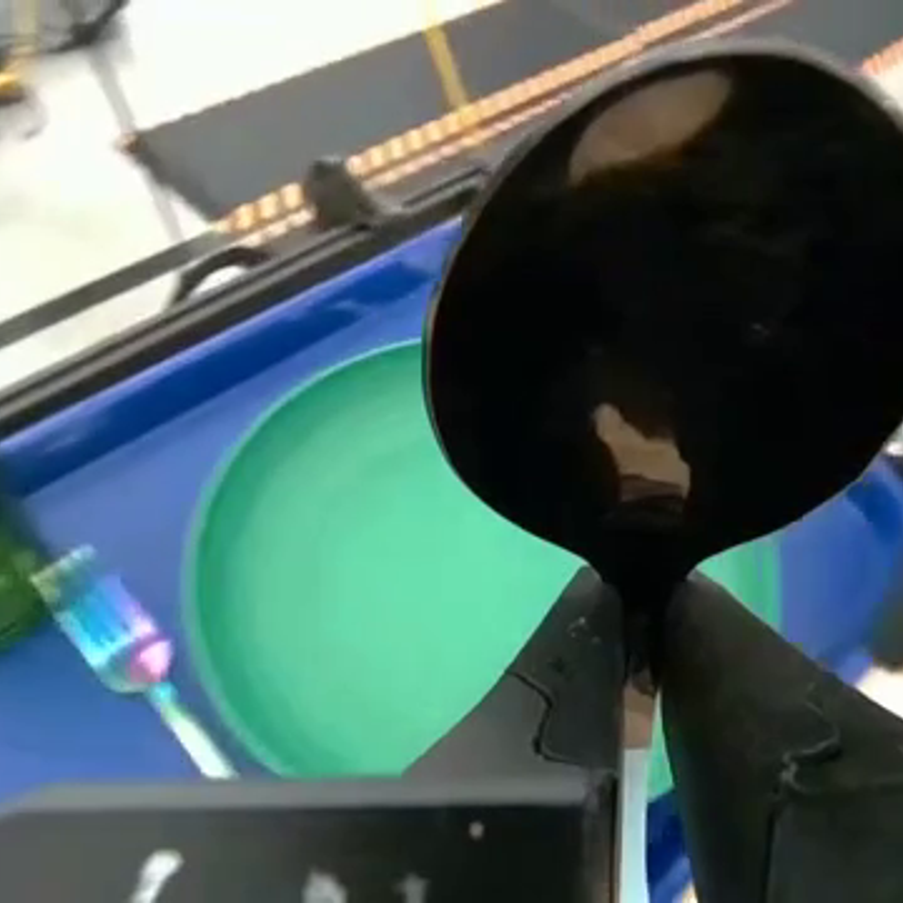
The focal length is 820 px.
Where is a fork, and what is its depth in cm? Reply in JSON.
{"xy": [106, 625], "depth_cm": 35.2}
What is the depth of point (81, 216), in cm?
196.5
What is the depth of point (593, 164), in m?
0.084
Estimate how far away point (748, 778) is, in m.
0.064
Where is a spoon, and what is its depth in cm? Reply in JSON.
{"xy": [688, 314], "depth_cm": 9.4}
